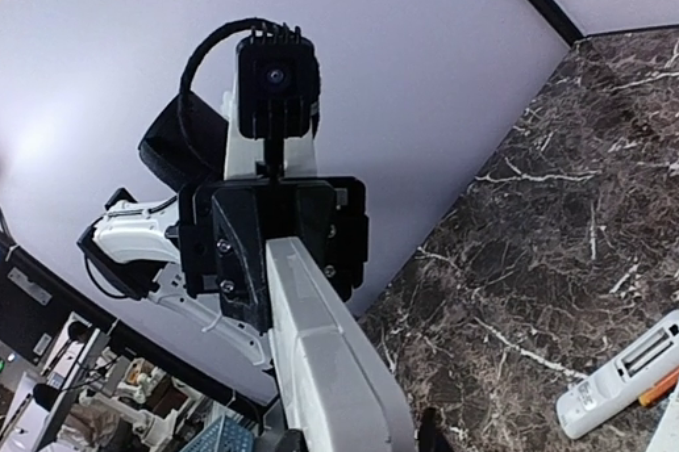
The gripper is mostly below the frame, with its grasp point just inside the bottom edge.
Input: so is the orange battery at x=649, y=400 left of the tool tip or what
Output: no
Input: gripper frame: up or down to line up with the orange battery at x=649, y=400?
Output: Move down.
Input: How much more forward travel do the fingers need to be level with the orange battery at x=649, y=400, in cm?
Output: I'd say 13.4 centimeters.
